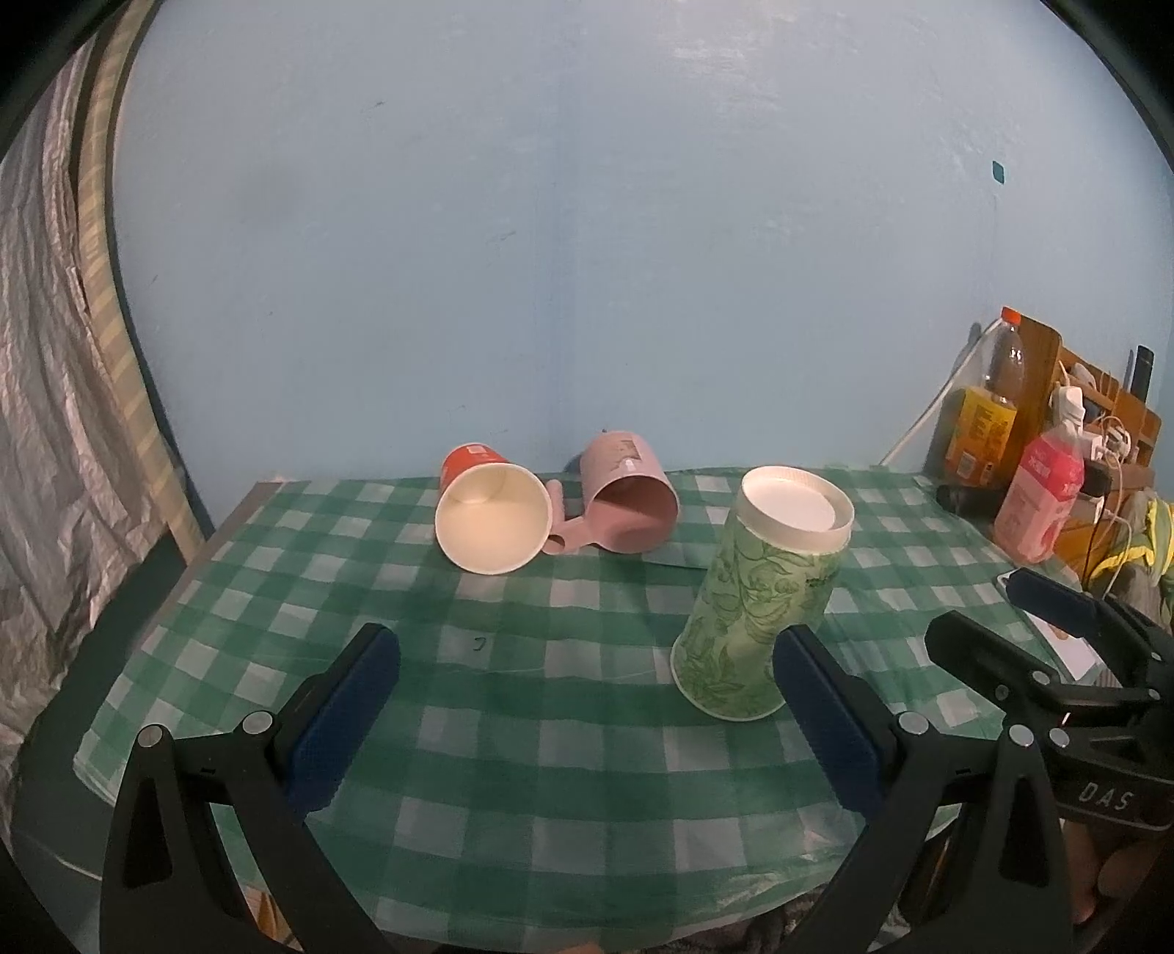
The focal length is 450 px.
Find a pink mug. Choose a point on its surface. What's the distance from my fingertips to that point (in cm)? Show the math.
Where the fingertips would meet: at (583, 613), depth ≈ 13.1 cm
Pink mug: at (629, 498), depth ≈ 39.4 cm
Ahead = object depth - fingertip depth = 39.4 - 13.1 = 26.3 cm
Right of the fingertips ≈ 4.0 cm
Down from the fingertips ≈ -3.2 cm
Distance = √(ahead² + right² + down²) = √(26.3² + 4.0² + (-3.2)²) = 26.8 cm
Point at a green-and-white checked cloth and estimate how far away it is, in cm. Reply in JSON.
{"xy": [536, 793], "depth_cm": 19.4}
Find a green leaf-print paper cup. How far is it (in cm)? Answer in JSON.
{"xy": [789, 525], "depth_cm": 18.0}
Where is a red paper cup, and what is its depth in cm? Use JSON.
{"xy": [495, 514], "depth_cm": 36.9}
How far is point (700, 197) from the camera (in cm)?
33.9
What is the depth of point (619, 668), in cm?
26.8
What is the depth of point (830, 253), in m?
0.368
